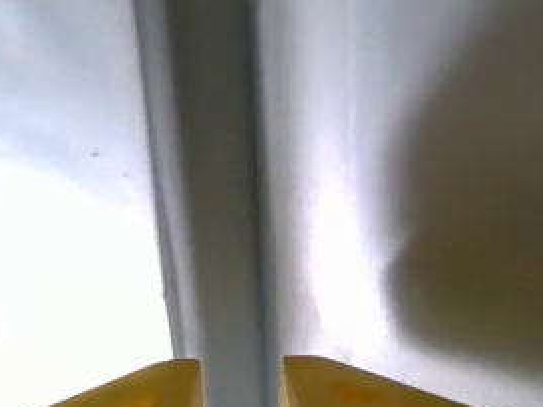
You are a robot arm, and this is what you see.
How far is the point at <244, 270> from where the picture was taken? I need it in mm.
It's 106 mm away.

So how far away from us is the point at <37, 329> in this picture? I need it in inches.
It's roughly 5 in from the lens.

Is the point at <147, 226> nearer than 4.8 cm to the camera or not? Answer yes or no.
no

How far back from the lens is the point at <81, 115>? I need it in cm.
It's 10 cm away.

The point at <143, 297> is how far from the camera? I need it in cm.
Approximately 11 cm.

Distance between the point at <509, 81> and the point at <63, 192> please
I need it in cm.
My estimate is 6 cm.

